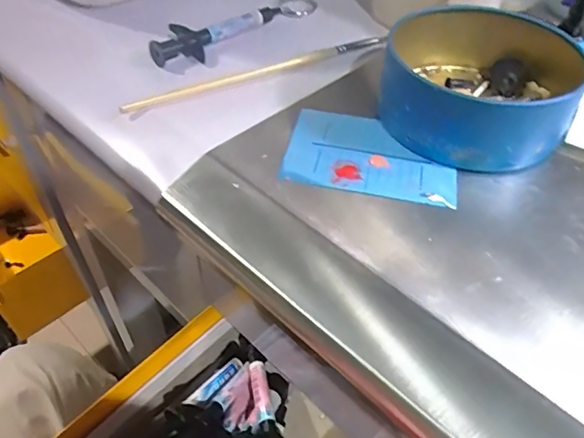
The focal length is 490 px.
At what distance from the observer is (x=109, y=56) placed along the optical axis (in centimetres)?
49.2

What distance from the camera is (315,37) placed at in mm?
362

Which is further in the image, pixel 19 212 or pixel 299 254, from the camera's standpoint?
pixel 19 212

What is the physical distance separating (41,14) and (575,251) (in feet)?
1.372

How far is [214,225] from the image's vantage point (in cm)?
22.1

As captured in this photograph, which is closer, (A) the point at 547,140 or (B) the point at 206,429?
(A) the point at 547,140

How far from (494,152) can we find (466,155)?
0.012m

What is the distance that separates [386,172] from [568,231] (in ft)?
0.271

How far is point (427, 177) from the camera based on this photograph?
23.2 centimetres

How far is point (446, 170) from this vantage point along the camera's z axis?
236 mm

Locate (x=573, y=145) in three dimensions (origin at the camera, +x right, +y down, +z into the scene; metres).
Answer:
(0.144, -0.038, 0.252)

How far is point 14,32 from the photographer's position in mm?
454

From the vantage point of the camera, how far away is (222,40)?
0.317 meters

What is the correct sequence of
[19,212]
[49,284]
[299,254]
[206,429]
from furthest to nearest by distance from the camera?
[19,212] > [49,284] > [206,429] > [299,254]

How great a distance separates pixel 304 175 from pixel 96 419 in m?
0.193

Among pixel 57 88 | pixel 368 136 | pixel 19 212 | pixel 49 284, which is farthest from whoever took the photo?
pixel 19 212

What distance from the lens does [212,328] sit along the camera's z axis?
0.337 metres

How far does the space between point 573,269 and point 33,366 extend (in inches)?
18.92

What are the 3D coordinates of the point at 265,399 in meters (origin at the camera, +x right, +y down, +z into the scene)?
(-0.016, 0.111, 0.303)

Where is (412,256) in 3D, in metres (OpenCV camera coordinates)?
(0.049, 0.015, 0.198)

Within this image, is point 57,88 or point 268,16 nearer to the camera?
point 268,16

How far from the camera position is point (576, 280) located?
0.196 metres

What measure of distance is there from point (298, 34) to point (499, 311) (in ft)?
0.815
